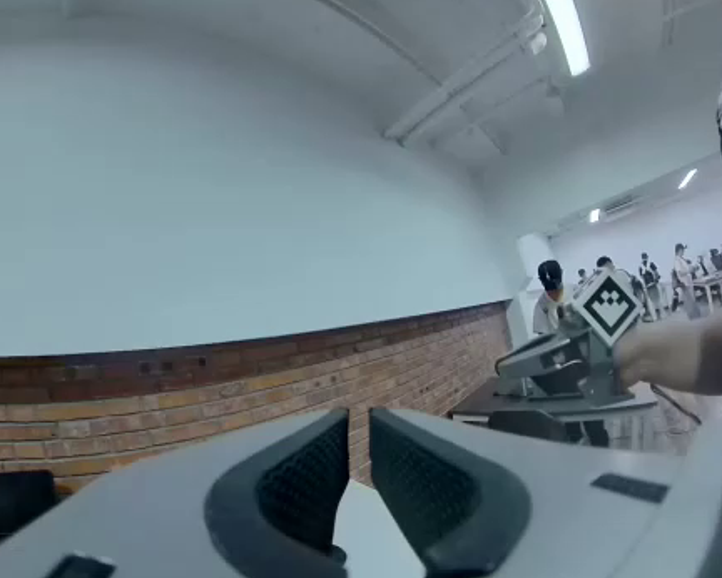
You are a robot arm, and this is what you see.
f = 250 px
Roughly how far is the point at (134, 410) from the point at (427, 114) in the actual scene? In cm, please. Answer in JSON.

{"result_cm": 237}

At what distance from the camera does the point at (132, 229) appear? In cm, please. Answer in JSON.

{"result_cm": 60}

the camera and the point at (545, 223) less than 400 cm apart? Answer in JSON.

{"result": true}

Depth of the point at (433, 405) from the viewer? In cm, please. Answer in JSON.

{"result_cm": 150}

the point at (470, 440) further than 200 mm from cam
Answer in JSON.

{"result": false}

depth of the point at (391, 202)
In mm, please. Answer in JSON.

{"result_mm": 1521}

